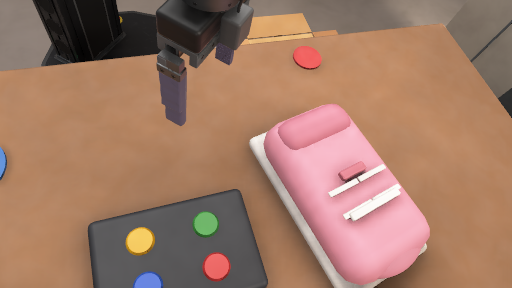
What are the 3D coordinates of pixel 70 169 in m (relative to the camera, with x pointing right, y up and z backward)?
(-0.278, -0.038, -0.526)

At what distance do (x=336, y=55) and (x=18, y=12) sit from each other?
1627 millimetres

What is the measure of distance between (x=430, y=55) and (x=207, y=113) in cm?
53.4

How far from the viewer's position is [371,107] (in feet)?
2.263

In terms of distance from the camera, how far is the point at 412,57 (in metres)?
0.782

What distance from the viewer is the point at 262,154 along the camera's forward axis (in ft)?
1.877

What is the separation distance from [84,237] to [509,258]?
2.195 feet

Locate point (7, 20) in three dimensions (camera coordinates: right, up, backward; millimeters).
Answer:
(-1142, 568, -1611)

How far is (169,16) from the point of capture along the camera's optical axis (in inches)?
12.31

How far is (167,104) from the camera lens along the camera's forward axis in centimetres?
40.1

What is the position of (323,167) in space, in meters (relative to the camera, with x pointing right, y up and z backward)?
(0.098, -0.034, -0.511)

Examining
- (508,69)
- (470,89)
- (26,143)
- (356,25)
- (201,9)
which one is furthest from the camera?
(356,25)

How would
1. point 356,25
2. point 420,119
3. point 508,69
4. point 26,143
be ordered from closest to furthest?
point 26,143 → point 420,119 → point 508,69 → point 356,25

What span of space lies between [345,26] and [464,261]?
1685mm

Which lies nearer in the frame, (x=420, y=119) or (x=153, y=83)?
(x=153, y=83)

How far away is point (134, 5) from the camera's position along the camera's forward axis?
70.68 inches

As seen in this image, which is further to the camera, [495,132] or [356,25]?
[356,25]

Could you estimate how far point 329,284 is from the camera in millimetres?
512

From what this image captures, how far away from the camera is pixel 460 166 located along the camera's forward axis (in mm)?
658

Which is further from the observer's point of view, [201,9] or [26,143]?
[26,143]

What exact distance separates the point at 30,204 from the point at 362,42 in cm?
69.4

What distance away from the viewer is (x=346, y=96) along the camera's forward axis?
69.2 cm

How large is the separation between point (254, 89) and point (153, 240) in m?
0.328
